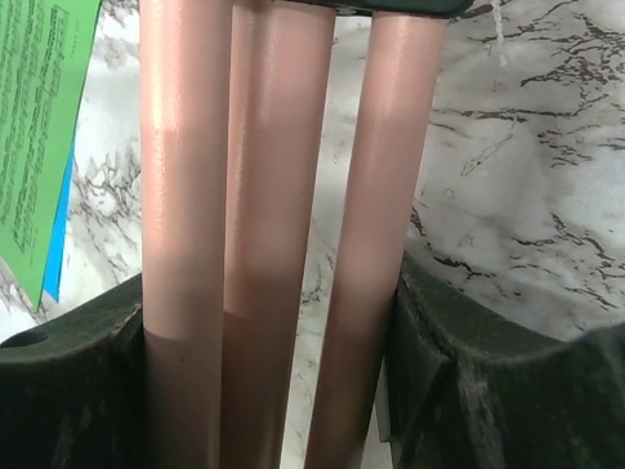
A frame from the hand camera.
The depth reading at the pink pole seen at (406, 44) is 82 mm.
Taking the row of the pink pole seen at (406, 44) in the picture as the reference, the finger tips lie below it.
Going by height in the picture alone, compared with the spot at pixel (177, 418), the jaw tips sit higher.
